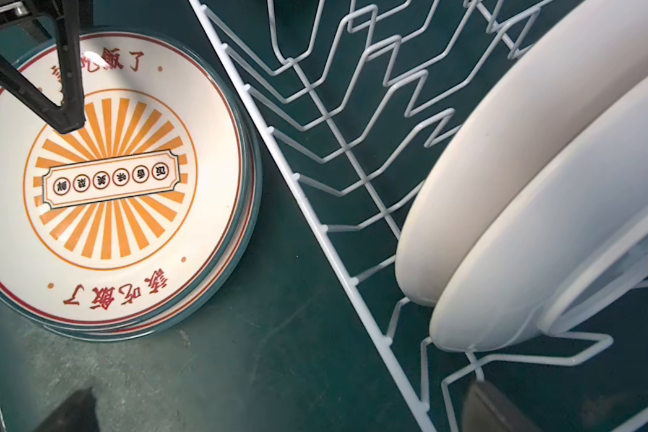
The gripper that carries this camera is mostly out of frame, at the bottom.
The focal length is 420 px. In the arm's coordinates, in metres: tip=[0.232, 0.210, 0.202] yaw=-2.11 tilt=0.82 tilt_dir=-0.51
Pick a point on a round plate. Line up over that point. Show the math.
Round plate: pixel (105, 217)
Where the gripper would land: (281, 369)
Error right in the picture ≈ -0.128 m
Error up in the picture ≈ 0.095 m
Picture right, in the arm's axes = (cos(yaw), sin(yaw)) = (cos(-2.11), sin(-2.11)) = (-0.513, -0.858)
Picture up, in the arm's axes = (-sin(yaw), cos(yaw)) = (0.858, -0.513)
Move = error right × picture right + error up × picture up = -0.128 × (-0.513, -0.858) + 0.095 × (0.858, -0.513) = (0.147, 0.061) m
New position = tip + move = (0.232, 0.210) + (0.147, 0.061) = (0.379, 0.271) m
Distance to move = √(0.147² + 0.061²) = 0.159 m
Lined up before moving (within 0.02 m)? 0.159 ≥ 0.02, so no
